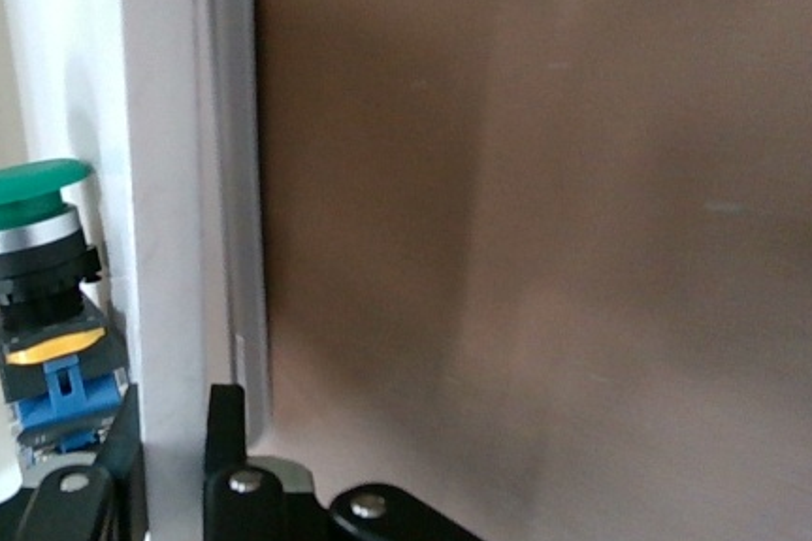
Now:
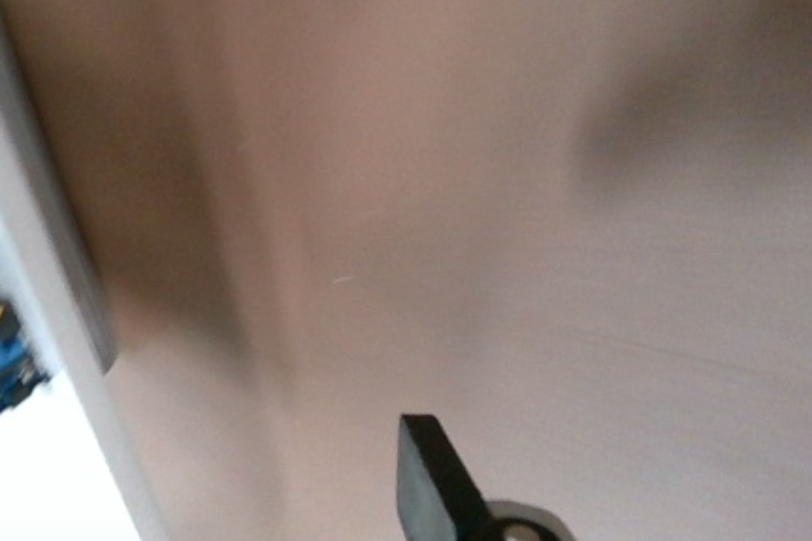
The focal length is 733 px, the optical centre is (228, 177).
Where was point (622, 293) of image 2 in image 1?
out of view
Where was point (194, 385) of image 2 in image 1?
hidden
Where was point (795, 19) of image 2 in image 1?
out of view
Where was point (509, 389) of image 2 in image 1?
out of view
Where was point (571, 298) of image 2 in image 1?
out of view
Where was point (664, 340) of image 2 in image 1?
out of view
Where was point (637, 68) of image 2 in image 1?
out of view
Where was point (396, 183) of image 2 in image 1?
out of view
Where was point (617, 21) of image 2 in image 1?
out of view
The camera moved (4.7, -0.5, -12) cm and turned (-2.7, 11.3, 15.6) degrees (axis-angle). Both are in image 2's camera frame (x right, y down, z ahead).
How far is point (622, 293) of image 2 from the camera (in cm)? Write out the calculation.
Match in image 1: out of view, so can't triangulate
Depth by eye ~ 17.1 cm
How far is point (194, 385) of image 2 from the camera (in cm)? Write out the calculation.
Match in image 1: hidden, so can't triangulate
Depth by eye ~ 40.0 cm
